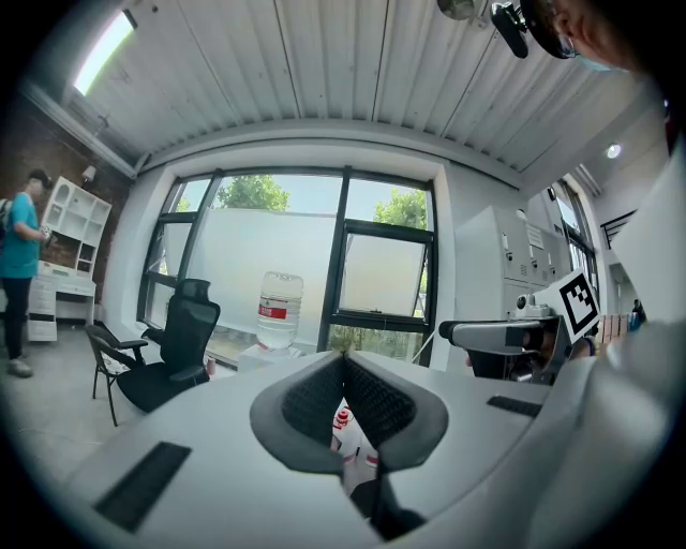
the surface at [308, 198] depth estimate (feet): 6
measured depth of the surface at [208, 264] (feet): 5
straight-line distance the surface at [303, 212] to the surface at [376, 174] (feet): 3
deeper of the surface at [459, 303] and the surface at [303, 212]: surface at [303, 212]
